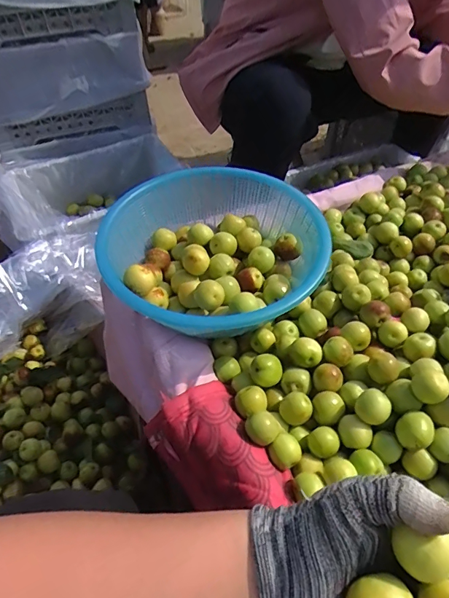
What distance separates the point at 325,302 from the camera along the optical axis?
534 millimetres

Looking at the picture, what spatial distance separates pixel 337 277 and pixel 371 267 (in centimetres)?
6.7

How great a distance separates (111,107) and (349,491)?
1197mm

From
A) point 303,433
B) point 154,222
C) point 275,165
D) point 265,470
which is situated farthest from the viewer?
point 275,165

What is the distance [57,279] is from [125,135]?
57.5 centimetres

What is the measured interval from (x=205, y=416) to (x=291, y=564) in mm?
208

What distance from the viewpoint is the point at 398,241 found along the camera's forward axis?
2.066 feet

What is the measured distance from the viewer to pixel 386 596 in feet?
0.732

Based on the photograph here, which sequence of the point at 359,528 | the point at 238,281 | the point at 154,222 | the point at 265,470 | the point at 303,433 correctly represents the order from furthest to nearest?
the point at 154,222 > the point at 238,281 > the point at 303,433 > the point at 265,470 > the point at 359,528

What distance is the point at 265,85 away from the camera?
2.511 feet

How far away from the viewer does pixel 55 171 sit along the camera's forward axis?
1.123m

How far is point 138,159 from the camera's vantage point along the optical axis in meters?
1.196

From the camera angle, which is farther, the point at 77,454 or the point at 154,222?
the point at 77,454

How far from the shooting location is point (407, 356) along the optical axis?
0.468m

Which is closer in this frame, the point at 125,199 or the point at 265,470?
the point at 265,470

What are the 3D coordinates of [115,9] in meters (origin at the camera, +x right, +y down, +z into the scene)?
(-0.240, -0.638, 0.937)

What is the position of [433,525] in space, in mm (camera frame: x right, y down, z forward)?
(106, 115, 215)

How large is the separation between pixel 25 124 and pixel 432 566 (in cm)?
135.5

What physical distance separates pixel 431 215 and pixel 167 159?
31.86 inches

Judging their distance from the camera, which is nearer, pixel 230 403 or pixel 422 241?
pixel 230 403

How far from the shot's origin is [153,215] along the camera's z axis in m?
0.608

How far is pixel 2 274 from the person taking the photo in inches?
33.37

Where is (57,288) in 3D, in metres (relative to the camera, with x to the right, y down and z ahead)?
(-0.330, -0.020, 0.844)
